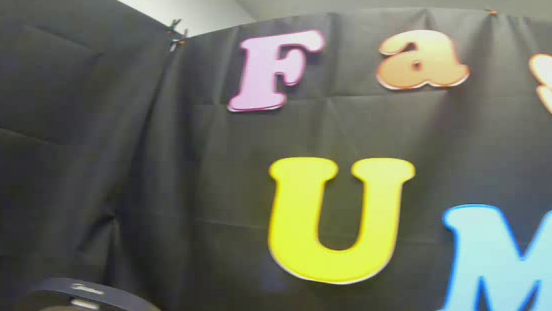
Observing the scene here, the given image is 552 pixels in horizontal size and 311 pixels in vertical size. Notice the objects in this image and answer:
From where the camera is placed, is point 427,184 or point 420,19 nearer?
point 427,184

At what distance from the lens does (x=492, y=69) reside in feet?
2.237

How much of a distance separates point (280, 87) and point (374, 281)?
1.995 feet

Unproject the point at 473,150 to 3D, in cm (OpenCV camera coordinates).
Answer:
(43.4, -3.2, 61.2)

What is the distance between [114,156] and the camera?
94.0cm

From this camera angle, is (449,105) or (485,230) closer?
(485,230)

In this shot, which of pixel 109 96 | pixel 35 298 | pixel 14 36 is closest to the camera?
pixel 35 298

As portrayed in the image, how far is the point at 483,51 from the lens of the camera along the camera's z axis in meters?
0.714

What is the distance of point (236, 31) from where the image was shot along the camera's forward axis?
1.071m

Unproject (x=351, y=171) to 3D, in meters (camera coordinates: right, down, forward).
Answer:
(0.166, 0.036, 0.690)

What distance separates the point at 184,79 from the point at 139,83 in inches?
7.39

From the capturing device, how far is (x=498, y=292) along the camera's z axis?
1.505 ft

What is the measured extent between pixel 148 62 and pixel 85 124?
0.384 metres

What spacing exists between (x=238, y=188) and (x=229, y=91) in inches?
14.01

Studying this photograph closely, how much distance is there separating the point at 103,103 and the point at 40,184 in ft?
1.289

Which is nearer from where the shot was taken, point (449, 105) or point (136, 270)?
point (449, 105)

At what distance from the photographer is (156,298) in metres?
0.724

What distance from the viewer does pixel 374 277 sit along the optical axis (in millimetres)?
572

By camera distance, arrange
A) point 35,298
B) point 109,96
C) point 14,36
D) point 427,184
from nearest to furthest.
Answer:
point 35,298
point 427,184
point 14,36
point 109,96

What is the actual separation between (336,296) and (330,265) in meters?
0.075

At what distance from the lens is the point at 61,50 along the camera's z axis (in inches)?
34.50

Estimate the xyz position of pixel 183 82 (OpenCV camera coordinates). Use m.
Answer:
(-0.312, -0.297, 1.059)

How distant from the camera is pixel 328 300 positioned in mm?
582
